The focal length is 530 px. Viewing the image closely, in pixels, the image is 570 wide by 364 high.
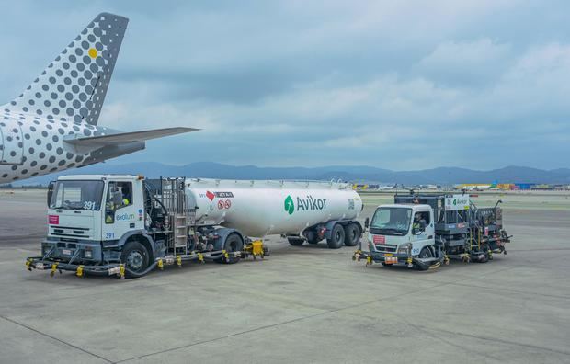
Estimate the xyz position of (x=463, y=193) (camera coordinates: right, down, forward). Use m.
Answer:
(6.49, 0.42, 19.27)

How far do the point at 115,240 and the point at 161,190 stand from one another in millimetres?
2687

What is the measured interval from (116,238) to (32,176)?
11030 millimetres

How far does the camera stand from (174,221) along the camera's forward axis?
17.0 metres

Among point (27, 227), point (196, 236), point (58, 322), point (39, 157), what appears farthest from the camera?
point (27, 227)

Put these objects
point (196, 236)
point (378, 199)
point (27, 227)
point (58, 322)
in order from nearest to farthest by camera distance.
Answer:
point (58, 322)
point (196, 236)
point (27, 227)
point (378, 199)

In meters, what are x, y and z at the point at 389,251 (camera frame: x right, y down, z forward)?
(3.38, 2.25, 17.20)

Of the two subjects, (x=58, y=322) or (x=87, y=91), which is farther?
(x=87, y=91)

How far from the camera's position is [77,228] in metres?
15.0

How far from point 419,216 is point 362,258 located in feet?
8.50

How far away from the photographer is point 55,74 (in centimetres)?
2394

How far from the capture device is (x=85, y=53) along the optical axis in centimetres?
2450

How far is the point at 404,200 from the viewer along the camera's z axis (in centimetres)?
1928

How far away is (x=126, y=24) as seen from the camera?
85.2ft

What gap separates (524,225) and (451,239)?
19571mm

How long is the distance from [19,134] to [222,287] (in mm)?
13029

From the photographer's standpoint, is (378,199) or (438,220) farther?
(378,199)

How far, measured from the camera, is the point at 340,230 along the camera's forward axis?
24.9 m

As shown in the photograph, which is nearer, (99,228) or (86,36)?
(99,228)

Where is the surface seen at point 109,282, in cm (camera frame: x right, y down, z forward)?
(-481, 276, 1459)

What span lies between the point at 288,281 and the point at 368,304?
11.6 feet

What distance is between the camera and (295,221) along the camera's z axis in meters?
22.9

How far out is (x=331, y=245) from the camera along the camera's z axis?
24250mm
